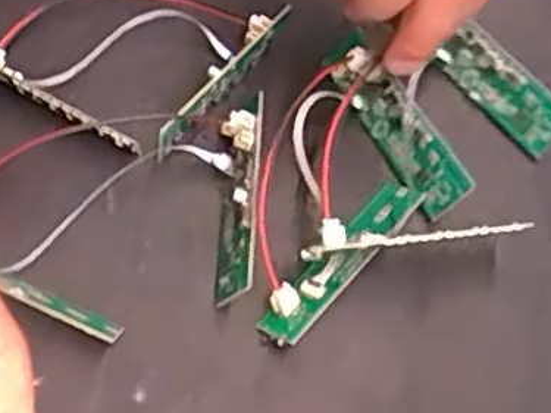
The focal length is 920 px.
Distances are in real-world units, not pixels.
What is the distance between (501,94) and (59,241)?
7.28 inches

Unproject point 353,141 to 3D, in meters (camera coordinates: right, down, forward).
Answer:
(0.032, -0.027, 0.390)

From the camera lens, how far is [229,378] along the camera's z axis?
319 mm

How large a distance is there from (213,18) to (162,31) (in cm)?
2.3

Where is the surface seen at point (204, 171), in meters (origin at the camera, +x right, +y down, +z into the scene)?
(-0.027, -0.014, 0.356)

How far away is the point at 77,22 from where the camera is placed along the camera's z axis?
375mm

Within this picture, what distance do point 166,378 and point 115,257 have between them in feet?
0.164

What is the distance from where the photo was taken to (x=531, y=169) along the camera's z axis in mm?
377

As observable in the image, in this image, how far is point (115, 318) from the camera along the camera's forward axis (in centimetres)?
32.6

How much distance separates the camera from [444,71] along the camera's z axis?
0.391 metres

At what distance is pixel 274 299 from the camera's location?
13.01 inches

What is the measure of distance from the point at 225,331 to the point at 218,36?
125mm

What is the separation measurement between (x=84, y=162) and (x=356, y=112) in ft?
0.362

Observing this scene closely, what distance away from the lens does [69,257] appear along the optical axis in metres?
0.335

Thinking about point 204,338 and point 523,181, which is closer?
point 204,338

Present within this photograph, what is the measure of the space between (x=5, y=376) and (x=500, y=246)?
0.669ft

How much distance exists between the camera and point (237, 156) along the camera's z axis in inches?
13.69

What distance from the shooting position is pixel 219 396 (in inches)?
12.42

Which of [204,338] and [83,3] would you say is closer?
[204,338]

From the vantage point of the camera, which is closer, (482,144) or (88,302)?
(88,302)

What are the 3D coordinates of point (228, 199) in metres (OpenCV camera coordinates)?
(-0.018, -0.003, 0.351)
